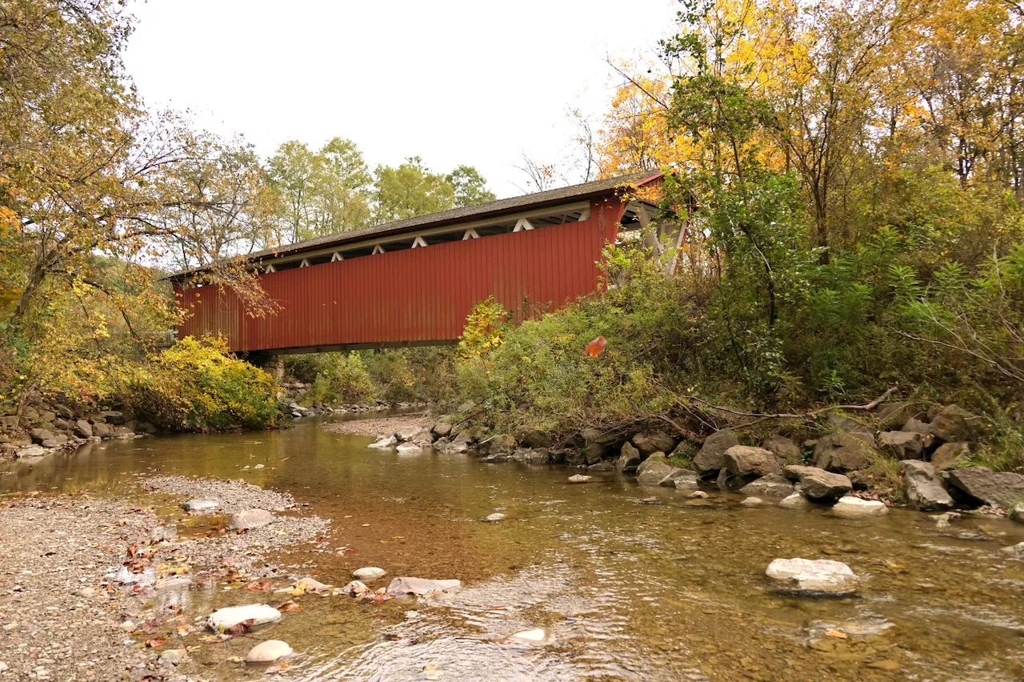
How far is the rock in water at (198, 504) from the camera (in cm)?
614.5
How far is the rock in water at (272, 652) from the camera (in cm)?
263.3
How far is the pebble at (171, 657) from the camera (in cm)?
257.8
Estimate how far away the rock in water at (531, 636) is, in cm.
283.4
